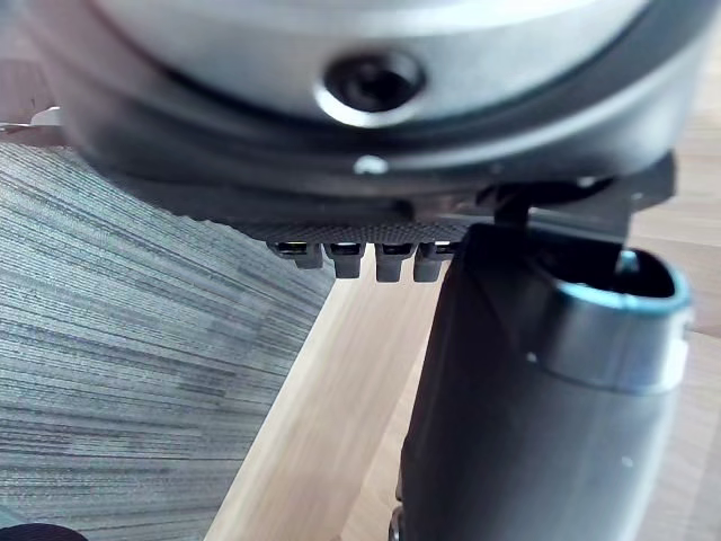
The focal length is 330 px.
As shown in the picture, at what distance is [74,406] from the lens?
48.5cm

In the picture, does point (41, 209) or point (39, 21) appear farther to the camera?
point (41, 209)

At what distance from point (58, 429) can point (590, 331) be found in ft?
2.195

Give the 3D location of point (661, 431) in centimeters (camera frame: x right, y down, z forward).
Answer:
(4.4, 2.1, 5.1)

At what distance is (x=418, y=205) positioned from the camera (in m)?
0.055

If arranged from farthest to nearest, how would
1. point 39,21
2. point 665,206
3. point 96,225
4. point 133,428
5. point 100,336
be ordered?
1. point 133,428
2. point 100,336
3. point 96,225
4. point 665,206
5. point 39,21

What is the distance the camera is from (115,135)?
4.9cm

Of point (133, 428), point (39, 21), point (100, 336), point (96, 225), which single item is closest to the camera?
point (39, 21)

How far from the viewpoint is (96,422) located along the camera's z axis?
1.673 feet

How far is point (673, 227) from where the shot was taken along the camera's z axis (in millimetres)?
413

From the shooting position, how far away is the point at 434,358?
6.6cm

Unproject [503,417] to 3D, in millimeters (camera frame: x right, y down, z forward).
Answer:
(21, 21, 55)

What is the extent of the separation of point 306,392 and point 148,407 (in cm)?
28.1

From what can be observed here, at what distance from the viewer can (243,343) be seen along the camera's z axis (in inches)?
25.77

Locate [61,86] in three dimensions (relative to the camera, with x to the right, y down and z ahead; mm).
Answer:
(-43, -29, 46)

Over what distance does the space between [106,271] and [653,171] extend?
0.591 meters

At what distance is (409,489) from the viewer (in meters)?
0.070

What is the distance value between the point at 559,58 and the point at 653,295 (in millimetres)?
36

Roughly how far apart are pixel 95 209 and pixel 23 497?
16.36 inches

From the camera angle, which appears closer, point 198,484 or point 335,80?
point 335,80

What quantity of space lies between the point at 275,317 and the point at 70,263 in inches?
13.01

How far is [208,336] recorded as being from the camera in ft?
1.972

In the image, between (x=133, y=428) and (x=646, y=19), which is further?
(x=133, y=428)
